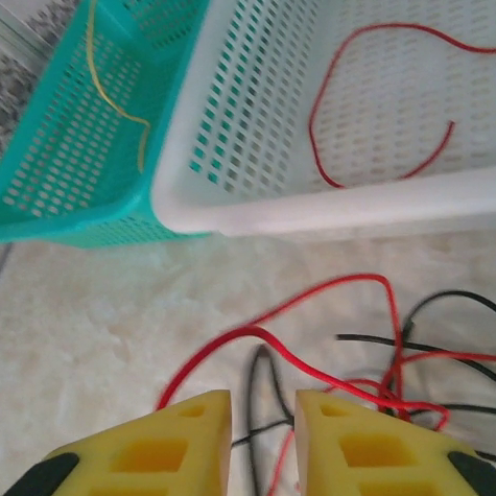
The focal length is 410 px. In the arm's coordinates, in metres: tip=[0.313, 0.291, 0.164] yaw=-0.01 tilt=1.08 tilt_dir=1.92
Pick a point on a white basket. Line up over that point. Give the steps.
White basket: at (238, 174)
Where the gripper would land: (431, 452)
Error right in the image ~ -0.078 m
Error up in the image ~ 0.171 m
Image right, in the arm's axes = (cos(yaw), sin(yaw)) = (cos(-0.01), sin(-0.01)) = (1.000, -0.010)
Image up, in the arm's axes = (-sin(yaw), cos(yaw)) = (0.010, 1.000)
Move = error right * image right + error up * image up = -0.078 * (1.000, -0.010) + 0.171 * (0.010, 1.000) = (-0.076, 0.172) m
Target = tip + move = (0.313, 0.291) + (-0.076, 0.172) = (0.237, 0.463) m
Length of the move = sqrt((-0.076)**2 + 0.172**2) = 0.188 m
Lined up to begin with (within 0.02 m)? 0.188 >= 0.02, so no
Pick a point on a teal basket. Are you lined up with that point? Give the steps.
Teal basket: at (69, 185)
Where the gripper would land: (431, 452)
Error right in the image ~ -0.323 m
Error up in the image ~ 0.283 m
Image right, in the arm's axes = (cos(yaw), sin(yaw)) = (cos(-0.01), sin(-0.01)) = (1.000, -0.010)
Image up, in the arm's axes = (-sin(yaw), cos(yaw)) = (0.010, 1.000)
Move = error right * image right + error up * image up = -0.323 * (1.000, -0.010) + 0.283 * (0.010, 1.000) = (-0.320, 0.286) m
Target = tip + move = (0.313, 0.291) + (-0.320, 0.286) = (-0.007, 0.577) m
Length of the move = sqrt((-0.320)**2 + 0.286**2) = 0.429 m
Lined up (within 0.02 m)? 0.429 >= 0.02, so no
